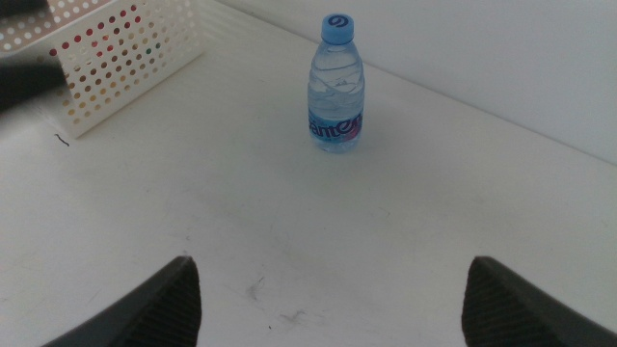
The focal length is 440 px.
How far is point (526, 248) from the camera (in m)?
0.472
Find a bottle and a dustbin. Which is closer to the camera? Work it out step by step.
Bottle: pixel (336, 88), depth: about 46.2 cm
Dustbin: pixel (117, 48), depth: about 53.9 cm
Depths: 46.2 < 53.9
Closer: bottle
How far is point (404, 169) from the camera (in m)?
0.539
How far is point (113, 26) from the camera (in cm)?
51.8
